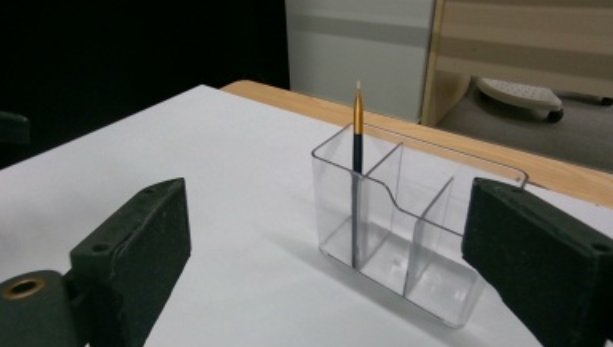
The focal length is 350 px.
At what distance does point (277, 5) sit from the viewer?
143.3 centimetres

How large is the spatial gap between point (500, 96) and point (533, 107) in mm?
150

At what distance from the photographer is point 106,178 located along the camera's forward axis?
41.8cm

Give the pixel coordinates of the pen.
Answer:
[357, 170]

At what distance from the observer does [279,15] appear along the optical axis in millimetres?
1456

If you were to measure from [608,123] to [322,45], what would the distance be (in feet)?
4.260

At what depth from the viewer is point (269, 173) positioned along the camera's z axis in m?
0.405

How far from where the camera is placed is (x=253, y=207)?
1.173 feet

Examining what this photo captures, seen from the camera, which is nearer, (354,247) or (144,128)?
(354,247)

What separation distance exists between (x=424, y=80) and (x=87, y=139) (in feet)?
4.185

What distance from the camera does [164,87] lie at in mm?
1362

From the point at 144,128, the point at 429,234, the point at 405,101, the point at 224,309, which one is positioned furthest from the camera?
the point at 405,101

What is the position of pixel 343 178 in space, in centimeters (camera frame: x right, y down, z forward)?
(2.5, 0.3, 23.5)

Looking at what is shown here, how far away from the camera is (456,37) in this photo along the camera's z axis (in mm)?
1297

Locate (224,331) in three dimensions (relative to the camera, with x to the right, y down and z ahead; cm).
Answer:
(-5.9, 11.4, 24.7)

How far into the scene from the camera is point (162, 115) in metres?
0.555

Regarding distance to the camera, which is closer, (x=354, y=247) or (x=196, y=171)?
(x=354, y=247)

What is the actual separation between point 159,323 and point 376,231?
0.572ft
